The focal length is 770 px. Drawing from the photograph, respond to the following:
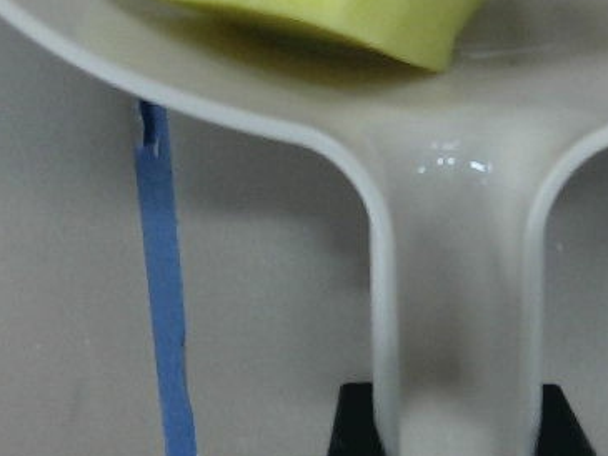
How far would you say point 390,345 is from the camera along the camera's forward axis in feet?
0.475

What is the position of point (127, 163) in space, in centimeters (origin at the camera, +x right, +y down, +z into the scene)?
(-4.8, -1.7, 21.9)

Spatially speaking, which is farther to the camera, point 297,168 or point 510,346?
point 297,168

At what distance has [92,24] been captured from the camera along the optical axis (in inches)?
5.79

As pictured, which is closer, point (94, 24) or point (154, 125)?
point (94, 24)

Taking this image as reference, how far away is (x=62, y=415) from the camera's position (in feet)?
0.774

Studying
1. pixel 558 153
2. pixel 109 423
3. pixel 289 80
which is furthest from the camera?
pixel 109 423

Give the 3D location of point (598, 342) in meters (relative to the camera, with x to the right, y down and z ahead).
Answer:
(0.087, 0.034, 0.219)

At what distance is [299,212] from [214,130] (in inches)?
1.26

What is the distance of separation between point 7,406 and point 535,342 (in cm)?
16.4

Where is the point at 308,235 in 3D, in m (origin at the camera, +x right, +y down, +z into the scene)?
(0.002, 0.002, 0.219)

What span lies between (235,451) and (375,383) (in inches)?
4.06

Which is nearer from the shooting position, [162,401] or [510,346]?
[510,346]

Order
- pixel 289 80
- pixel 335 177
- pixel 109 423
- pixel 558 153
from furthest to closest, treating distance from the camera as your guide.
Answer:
pixel 109 423
pixel 335 177
pixel 289 80
pixel 558 153

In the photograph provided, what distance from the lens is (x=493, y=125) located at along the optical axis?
14.8 cm

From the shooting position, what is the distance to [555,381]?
22.3 centimetres

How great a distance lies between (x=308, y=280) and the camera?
0.222 meters

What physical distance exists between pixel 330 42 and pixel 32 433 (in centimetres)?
15.5

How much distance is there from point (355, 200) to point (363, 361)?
0.049m

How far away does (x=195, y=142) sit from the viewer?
0.712ft

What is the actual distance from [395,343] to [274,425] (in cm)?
9.8

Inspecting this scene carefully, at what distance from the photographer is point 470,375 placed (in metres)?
0.147

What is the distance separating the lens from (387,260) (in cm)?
14.3
